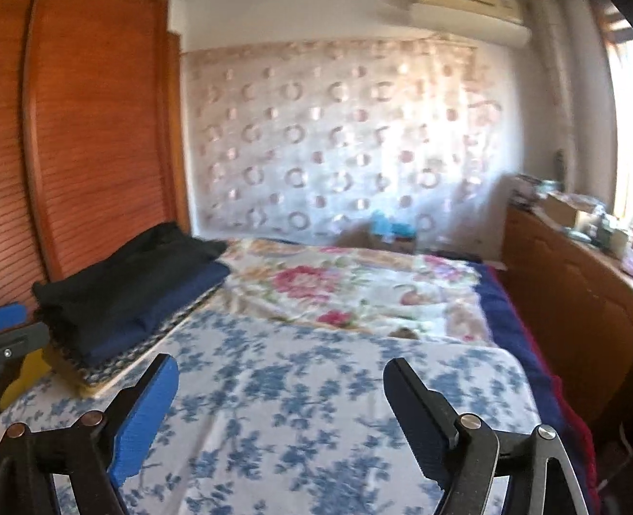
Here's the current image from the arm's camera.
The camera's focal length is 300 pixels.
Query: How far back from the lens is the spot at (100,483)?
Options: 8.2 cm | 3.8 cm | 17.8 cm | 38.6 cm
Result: 3.8 cm
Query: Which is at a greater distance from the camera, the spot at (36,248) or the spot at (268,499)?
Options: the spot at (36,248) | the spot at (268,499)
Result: the spot at (36,248)
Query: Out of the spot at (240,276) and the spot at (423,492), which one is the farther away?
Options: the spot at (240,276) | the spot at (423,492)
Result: the spot at (240,276)
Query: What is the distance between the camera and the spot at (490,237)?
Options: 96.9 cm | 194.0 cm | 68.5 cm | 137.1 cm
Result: 194.0 cm
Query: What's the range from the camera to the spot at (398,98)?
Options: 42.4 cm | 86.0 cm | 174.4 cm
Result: 174.4 cm
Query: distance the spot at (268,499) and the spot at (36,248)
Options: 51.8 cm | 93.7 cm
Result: 93.7 cm
